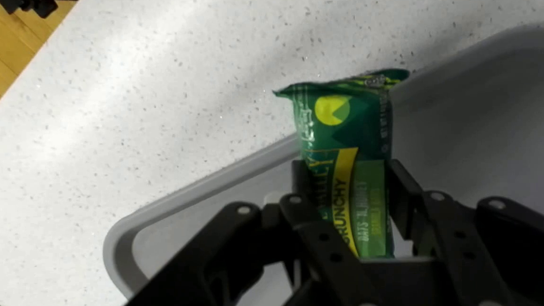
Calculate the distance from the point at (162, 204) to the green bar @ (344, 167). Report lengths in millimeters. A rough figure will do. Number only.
185
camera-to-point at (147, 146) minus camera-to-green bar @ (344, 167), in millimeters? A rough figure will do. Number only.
135
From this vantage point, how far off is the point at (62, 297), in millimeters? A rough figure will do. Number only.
378
